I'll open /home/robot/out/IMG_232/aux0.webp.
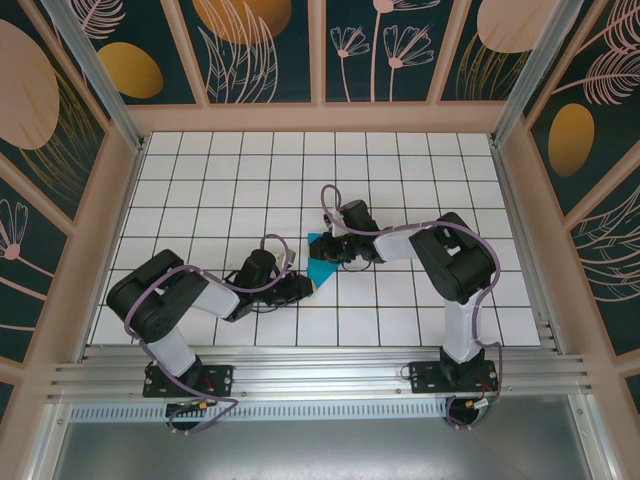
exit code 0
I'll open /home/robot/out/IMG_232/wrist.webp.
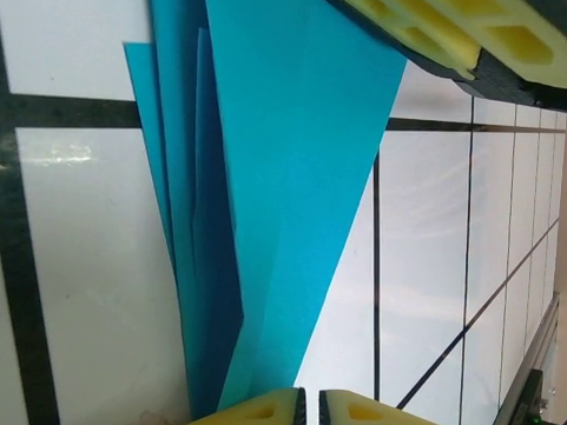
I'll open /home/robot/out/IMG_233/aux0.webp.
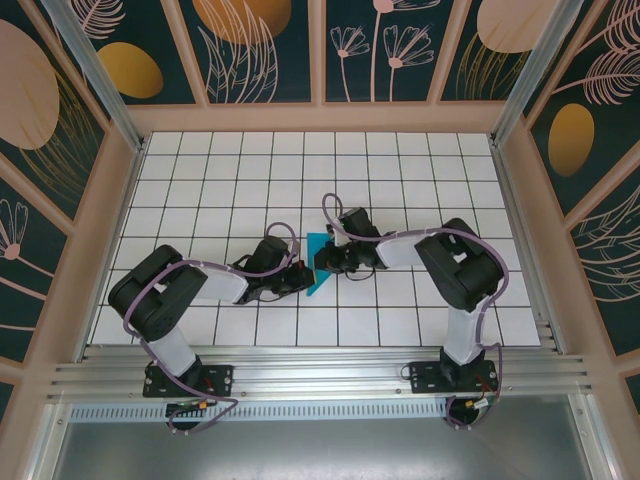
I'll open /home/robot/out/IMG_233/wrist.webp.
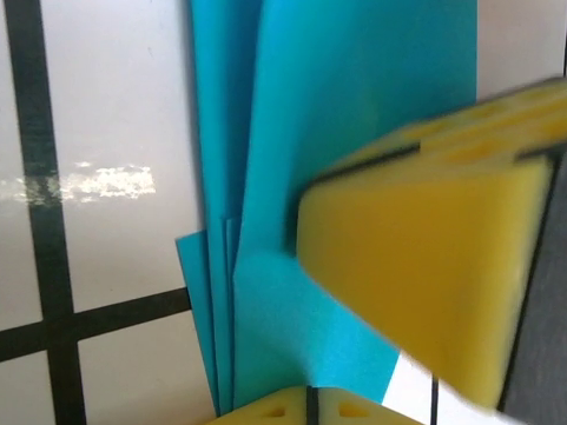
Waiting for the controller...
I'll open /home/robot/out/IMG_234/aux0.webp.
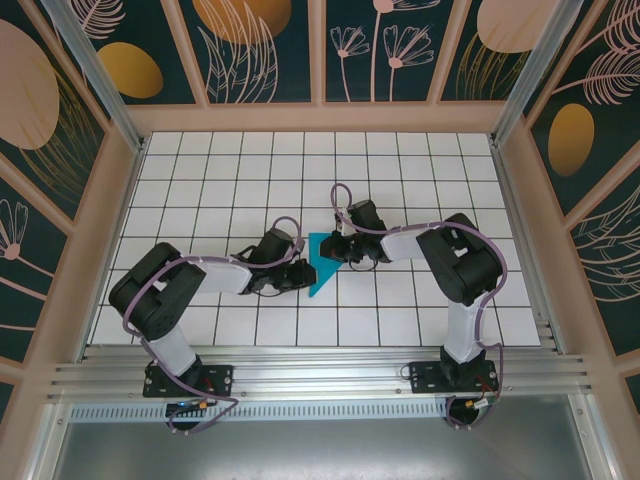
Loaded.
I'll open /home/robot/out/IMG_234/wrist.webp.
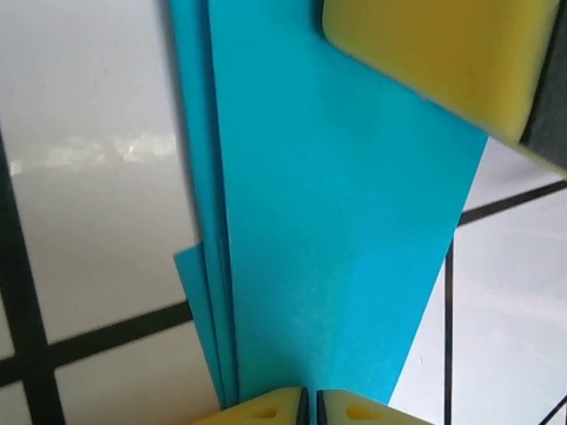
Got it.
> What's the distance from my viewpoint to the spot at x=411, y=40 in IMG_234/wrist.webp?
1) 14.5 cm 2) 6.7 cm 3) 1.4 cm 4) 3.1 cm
2
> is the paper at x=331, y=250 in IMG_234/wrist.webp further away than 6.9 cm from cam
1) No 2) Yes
2
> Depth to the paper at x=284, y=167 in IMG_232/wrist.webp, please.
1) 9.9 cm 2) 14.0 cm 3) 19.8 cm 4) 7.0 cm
1
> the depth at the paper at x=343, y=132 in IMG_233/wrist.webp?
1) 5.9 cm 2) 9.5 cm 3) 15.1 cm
2
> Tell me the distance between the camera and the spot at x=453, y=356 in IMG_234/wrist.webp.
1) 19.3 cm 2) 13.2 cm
2
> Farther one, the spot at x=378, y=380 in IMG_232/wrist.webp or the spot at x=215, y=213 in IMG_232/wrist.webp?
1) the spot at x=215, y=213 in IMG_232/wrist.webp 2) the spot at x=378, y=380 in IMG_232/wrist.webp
2
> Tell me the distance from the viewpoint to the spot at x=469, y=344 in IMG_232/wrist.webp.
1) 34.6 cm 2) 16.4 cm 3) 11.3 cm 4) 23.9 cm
4
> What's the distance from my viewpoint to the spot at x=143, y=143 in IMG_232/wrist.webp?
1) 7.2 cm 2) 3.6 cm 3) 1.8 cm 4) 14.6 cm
1
